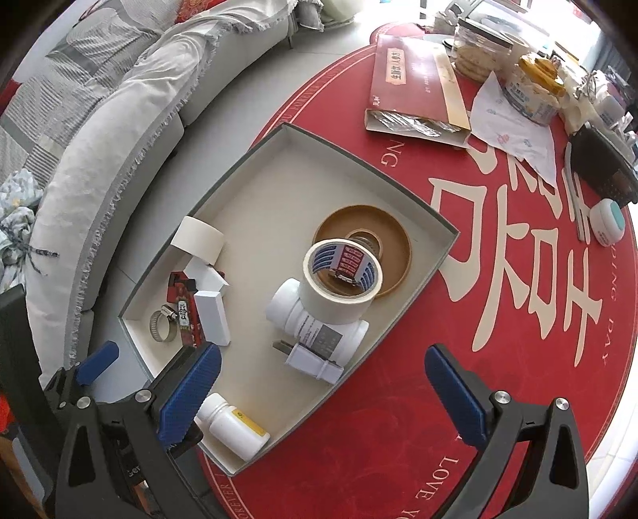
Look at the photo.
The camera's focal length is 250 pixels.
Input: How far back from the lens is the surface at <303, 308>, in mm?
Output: roughly 169 millimetres
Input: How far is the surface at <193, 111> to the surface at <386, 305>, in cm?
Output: roughly 98.7 centimetres
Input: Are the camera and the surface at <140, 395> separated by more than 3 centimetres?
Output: yep
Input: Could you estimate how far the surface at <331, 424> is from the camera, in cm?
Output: roughly 18.5 centimetres
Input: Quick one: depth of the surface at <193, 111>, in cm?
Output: roughly 70.3 centimetres
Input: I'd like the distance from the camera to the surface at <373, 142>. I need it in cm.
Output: roughly 24.5 centimetres
